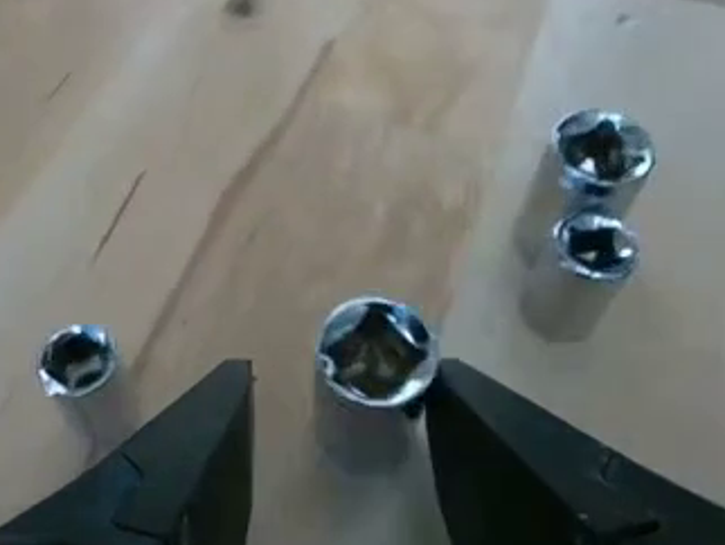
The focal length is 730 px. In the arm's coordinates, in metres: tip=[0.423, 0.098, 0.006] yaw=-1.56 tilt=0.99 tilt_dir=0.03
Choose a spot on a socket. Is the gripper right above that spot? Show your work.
Socket: pixel (374, 352)
Going straight down, the gripper lands at: (351, 394)
Offset right in the picture ≈ 0.003 m
Offset up in the picture ≈ 0.001 m
Picture right, in the arm's axes = (cos(yaw), sin(yaw)) = (cos(-1.56), sin(-1.56)) = (0.011, -1.000)
Picture up, in the arm's axes = (-sin(yaw), cos(yaw)) = (1.000, 0.011)
Move = offset right × picture right + offset up × picture up = 0.003 × (0.011, -1.000) + 0.001 × (1.000, 0.011) = (0.001, -0.003) m
Target = tip + move = (0.423, 0.098) + (0.001, -0.003) = (0.424, 0.095) m
Length of the move = √(0.001² + (-0.003)²) = 0.003 m
Lined up (within 0.02 m)? 0.003 < 0.02, so yes
